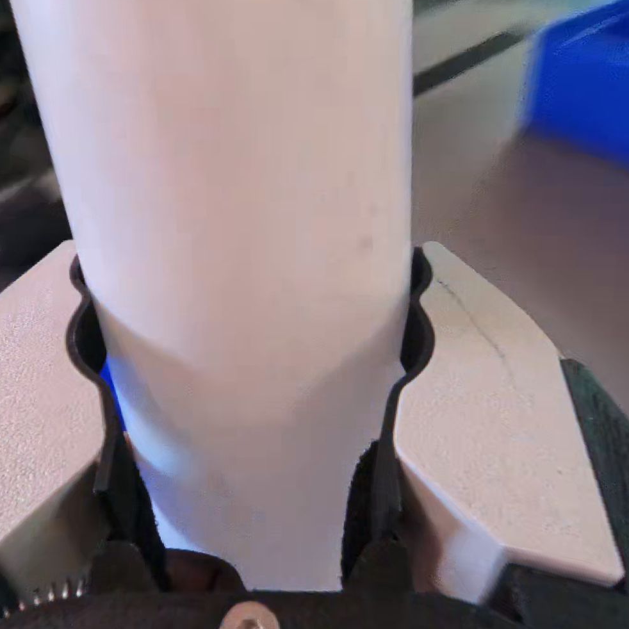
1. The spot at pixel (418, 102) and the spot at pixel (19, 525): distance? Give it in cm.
68.3
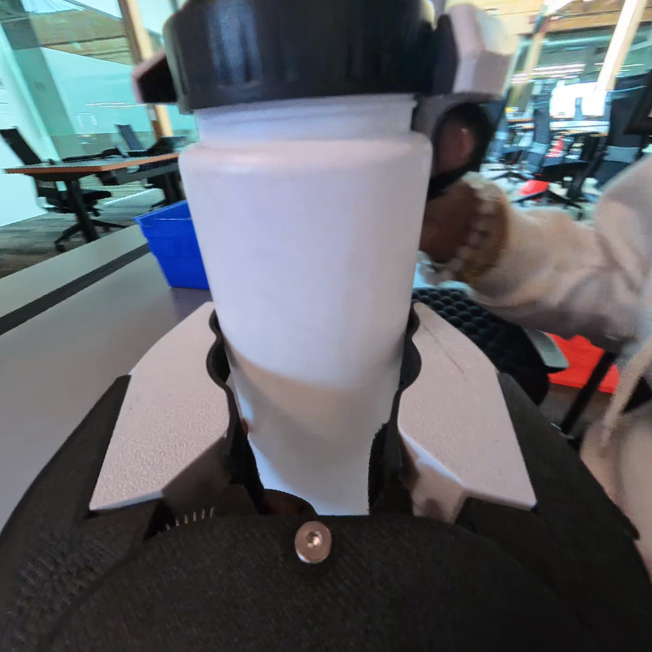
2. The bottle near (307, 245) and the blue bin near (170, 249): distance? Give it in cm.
40.5
